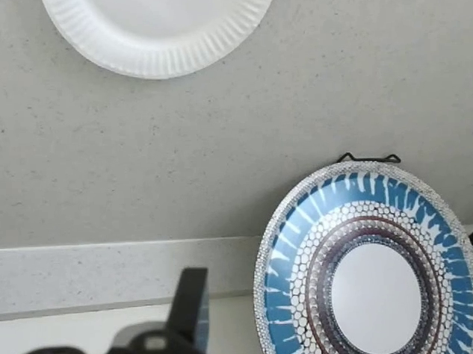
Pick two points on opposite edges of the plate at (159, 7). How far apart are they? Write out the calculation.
Real size: about 20.9 cm
Edge pixels: (50, 17), (263, 17)
Size in the image = 263 - 50 = 213 px
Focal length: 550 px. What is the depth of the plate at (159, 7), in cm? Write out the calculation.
Depth = focal length * real size / size in the image = 550 * 20.9 / 213 = 54.0 cm
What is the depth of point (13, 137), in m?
0.607
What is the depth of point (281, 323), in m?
0.737
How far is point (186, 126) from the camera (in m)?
0.675
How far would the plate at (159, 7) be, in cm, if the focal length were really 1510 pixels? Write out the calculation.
Depth = focal length * real size / size in the image = 1510 * 20.9 / 213 = 148.2 cm
